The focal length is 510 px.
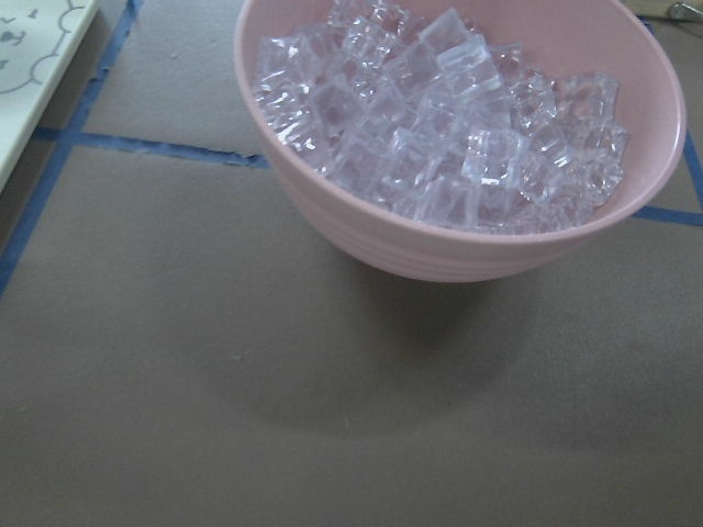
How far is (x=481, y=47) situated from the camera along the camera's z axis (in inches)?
10.28

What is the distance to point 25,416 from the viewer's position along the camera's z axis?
0.735 ft

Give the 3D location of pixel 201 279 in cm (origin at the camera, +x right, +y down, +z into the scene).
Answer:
(-7.8, 0.7, 26.6)

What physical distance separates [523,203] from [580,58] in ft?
0.348

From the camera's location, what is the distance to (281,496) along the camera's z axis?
8.62 inches

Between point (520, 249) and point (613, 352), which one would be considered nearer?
point (520, 249)

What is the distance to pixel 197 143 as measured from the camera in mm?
310

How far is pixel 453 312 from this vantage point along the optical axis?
0.272m

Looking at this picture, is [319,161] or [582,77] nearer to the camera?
[319,161]

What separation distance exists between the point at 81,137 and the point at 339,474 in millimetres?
242

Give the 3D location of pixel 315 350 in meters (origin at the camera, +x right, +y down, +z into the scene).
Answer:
(-0.018, 0.042, 0.253)

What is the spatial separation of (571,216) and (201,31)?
0.922 ft

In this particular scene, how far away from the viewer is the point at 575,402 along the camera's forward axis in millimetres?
254

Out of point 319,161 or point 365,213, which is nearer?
point 365,213

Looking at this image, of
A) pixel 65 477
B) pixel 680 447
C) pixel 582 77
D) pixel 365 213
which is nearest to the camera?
pixel 365 213

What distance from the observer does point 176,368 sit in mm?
242

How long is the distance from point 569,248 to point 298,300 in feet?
0.437

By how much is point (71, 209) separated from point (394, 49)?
0.196m

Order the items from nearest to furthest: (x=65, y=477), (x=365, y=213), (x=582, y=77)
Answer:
(x=365, y=213), (x=65, y=477), (x=582, y=77)

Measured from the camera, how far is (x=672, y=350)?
27.5 cm

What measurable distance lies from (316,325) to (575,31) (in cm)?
21.4

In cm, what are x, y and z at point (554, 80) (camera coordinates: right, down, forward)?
(11.7, -10.8, 29.5)

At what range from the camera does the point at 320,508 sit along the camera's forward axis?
0.218 m
